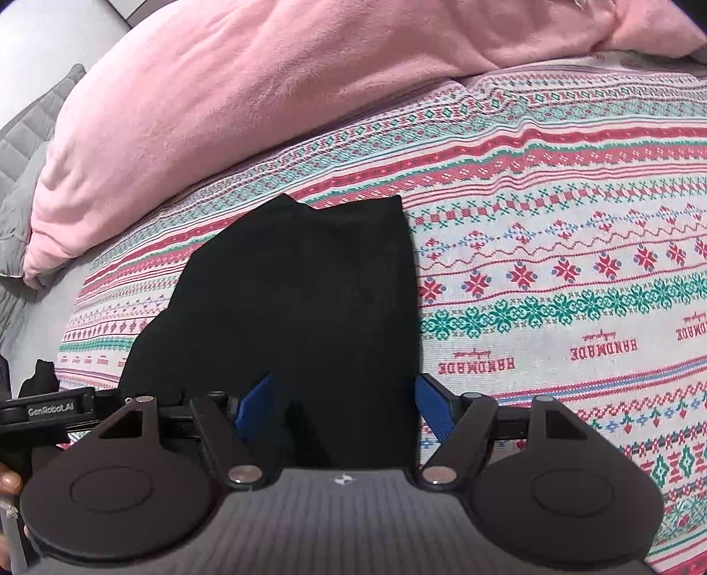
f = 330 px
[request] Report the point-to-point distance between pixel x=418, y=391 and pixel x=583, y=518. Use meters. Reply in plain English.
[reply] The estimated distance from pixel x=583, y=518 to pixel x=418, y=391 is 0.096 m.
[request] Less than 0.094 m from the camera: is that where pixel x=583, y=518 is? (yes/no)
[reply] yes
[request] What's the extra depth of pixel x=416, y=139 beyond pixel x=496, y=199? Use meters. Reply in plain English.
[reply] The additional distance from the camera to pixel x=416, y=139, beyond pixel x=496, y=199, is 0.060 m.
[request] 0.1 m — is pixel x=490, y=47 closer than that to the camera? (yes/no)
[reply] no
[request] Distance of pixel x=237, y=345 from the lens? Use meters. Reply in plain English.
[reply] In this image, the depth of pixel x=237, y=345 is roughly 0.220 m.
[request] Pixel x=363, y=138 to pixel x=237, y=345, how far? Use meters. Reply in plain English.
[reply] Going straight from pixel x=363, y=138 to pixel x=237, y=345 covers 0.224 m.
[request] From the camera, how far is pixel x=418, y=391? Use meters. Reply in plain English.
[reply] In camera coordinates, pixel x=418, y=391 has a depth of 0.134 m.
